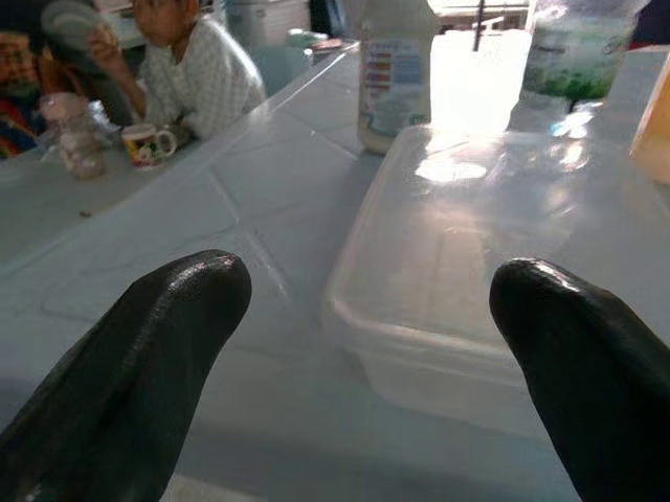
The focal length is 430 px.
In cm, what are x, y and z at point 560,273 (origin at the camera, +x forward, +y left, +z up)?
(8.5, -4.4, -0.5)

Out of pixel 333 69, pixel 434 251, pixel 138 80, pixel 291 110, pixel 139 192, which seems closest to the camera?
pixel 434 251

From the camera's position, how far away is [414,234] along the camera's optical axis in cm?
23.2

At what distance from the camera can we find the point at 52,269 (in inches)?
8.62

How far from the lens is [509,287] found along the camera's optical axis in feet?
0.309

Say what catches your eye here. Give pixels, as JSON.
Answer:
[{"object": "clear container", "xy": [492, 261]}]

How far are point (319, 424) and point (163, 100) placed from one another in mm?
1188

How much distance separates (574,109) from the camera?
10.98 inches

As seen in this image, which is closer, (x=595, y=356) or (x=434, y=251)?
(x=595, y=356)

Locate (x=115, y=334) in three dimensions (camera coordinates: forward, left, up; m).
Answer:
(0.063, 0.033, -0.012)

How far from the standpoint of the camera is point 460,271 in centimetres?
20.9

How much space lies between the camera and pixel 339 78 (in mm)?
577

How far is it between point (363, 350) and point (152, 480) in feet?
0.341

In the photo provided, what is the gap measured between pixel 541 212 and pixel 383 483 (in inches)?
7.29

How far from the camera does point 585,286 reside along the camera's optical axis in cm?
7.9

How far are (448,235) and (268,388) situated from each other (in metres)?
0.128

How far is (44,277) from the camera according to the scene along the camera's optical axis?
21.3cm

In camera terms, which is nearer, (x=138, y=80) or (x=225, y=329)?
(x=225, y=329)
